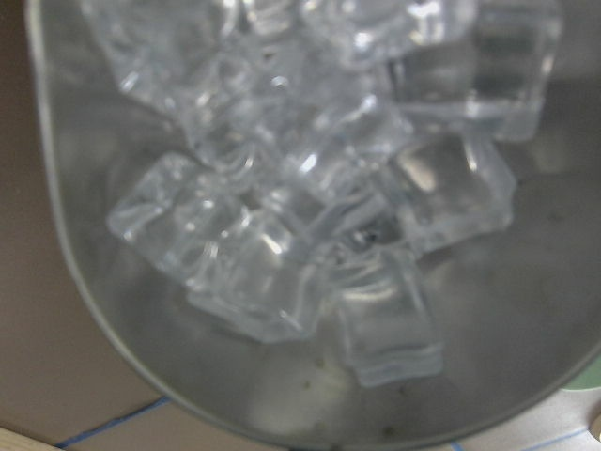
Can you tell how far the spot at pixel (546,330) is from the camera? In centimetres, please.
15.0 centimetres, roughly.

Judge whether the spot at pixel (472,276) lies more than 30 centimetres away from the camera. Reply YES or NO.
NO

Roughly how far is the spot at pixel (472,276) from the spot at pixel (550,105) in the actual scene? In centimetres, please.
I'd say 7.4 centimetres.

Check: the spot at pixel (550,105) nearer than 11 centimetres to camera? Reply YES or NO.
NO

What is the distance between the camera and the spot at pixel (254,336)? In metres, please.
Its depth is about 0.161 metres.

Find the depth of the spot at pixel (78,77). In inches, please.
I'd estimate 6.7 inches.

